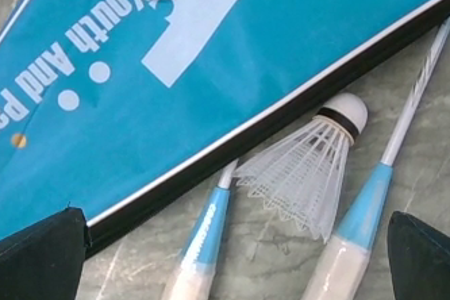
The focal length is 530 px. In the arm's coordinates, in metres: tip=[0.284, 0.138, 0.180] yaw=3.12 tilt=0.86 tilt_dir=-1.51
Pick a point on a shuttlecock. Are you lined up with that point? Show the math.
Shuttlecock: pixel (297, 175)
Going straight down, the gripper lands at: (267, 189)
Error right in the picture ≈ 0.015 m
Error up in the picture ≈ 0.006 m
Picture right, in the arm's axes = (cos(yaw), sin(yaw)) = (cos(3.12), sin(3.12)) = (-1.000, 0.022)
Picture up, in the arm's axes = (-sin(yaw), cos(yaw)) = (-0.022, -1.000)
Move = error right × picture right + error up × picture up = 0.015 × (-1.000, 0.022) + 0.006 × (-0.022, -1.000) = (-0.015, -0.006) m
New position = tip + move = (0.284, 0.138) + (-0.015, -0.006) = (0.269, 0.132) m
Distance to move = √((-0.015)² + (-0.006)²) = 0.016 m
Lined up (within 0.02 m)? 0.016 < 0.02, so yes
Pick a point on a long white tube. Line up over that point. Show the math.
Long white tube: pixel (330, 292)
Going straight down, the gripper lands at: (267, 189)
Error right in the picture ≈ 0.032 m
Error up in the picture ≈ -0.060 m
Picture right, in the arm's axes = (cos(yaw), sin(yaw)) = (cos(3.12), sin(3.12)) = (-1.000, 0.022)
Picture up, in the arm's axes = (-sin(yaw), cos(yaw)) = (-0.022, -1.000)
Move = error right × picture right + error up × picture up = 0.032 × (-1.000, 0.022) + (-0.060) × (-0.022, -1.000) = (-0.031, 0.061) m
New position = tip + move = (0.284, 0.138) + (-0.031, 0.061) = (0.253, 0.199) m
Distance to move = √((-0.031)² + 0.061²) = 0.068 m
Lined up already (within 0.02 m)? 0.068 ≥ 0.02, so no
